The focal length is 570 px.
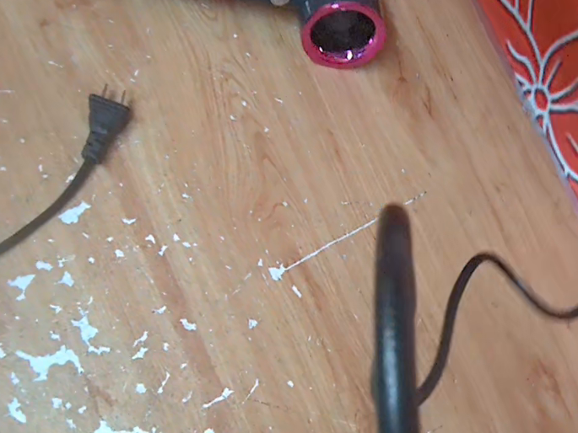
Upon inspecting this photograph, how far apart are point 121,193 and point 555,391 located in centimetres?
40.3

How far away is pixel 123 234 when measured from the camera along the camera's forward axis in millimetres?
437

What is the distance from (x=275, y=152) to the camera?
50.3cm

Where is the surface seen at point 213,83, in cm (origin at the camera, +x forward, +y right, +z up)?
(51.3, -5.5, 9.9)

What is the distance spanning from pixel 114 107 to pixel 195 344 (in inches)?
6.67

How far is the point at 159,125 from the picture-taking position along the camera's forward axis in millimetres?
483

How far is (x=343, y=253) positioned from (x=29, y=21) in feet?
0.90

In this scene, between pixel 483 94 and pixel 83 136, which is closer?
pixel 83 136

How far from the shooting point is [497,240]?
54.0 cm

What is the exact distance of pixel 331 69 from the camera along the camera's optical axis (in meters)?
0.56

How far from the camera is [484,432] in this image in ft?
1.47

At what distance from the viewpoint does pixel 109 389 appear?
39.2cm

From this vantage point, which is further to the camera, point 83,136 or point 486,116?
point 486,116

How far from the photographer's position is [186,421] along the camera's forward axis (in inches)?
15.50

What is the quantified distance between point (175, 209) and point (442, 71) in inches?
12.86

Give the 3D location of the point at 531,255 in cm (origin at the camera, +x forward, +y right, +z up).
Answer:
(54.8, 25.1, -3.6)

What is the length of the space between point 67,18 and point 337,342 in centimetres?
30.4

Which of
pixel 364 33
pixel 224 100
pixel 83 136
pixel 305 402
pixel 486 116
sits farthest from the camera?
pixel 486 116

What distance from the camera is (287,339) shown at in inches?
17.19

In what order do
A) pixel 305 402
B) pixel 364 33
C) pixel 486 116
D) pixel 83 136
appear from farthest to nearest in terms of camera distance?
pixel 486 116 → pixel 364 33 → pixel 83 136 → pixel 305 402

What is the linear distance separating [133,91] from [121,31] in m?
0.05

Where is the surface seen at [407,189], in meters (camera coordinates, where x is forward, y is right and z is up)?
(0.531, 0.115, 0.023)
